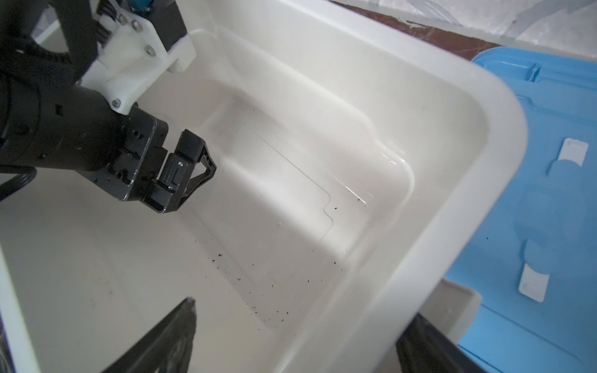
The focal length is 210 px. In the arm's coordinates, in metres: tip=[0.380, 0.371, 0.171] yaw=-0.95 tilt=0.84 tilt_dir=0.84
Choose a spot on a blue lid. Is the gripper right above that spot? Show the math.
Blue lid: at (532, 193)
Spot straight below the gripper: (320, 284)
Offset right in the image ≈ 0.223 m
Offset up in the image ≈ 0.081 m
Image right, in the arm's axes = (cos(yaw), sin(yaw)) = (cos(-0.95), sin(-0.95)) = (0.582, -0.813)
Image up, in the arm's axes = (-sin(yaw), cos(yaw)) = (0.813, 0.582)
Move = offset right × image right + offset up × image up = 0.223 × (0.582, -0.813) + 0.081 × (0.813, 0.582) = (0.196, -0.134) m
New position = tip + move = (0.380, 0.371) + (0.196, -0.134) = (0.576, 0.237) m
Length of the move = √(0.196² + (-0.134)²) = 0.237 m
Lined up (within 0.02 m)? 0.237 ≥ 0.02, so no
